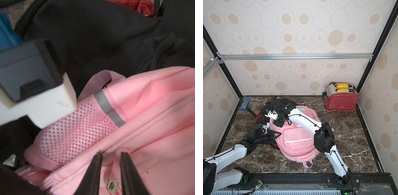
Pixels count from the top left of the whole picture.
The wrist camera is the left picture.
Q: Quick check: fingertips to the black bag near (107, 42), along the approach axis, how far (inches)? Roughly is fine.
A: 5 inches.
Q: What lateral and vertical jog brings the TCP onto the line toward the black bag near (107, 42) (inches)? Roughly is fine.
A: Left by 0 inches, up by 3 inches.
